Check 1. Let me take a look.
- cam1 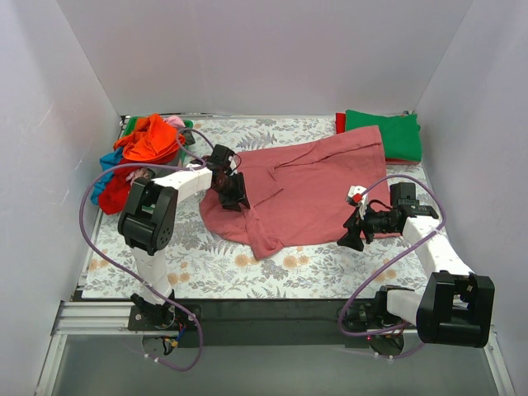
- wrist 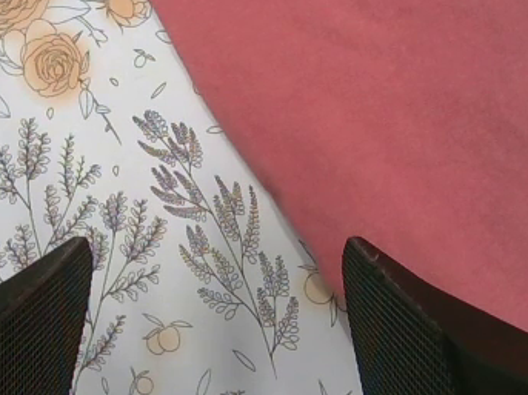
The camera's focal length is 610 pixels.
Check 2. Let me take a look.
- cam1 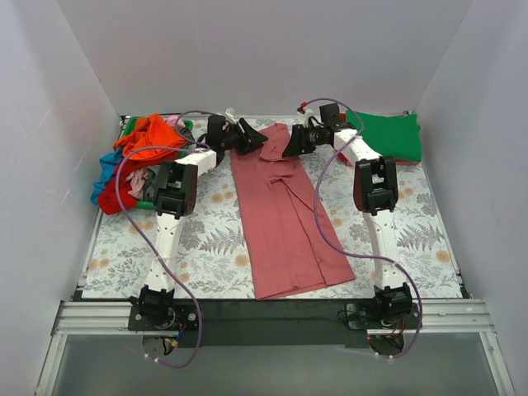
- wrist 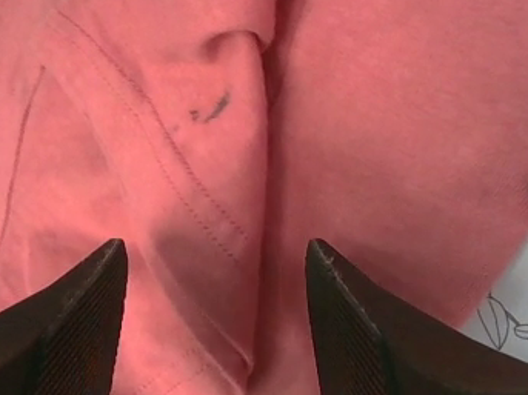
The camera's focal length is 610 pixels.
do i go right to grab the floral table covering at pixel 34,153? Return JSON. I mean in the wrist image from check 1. {"estimate": false}
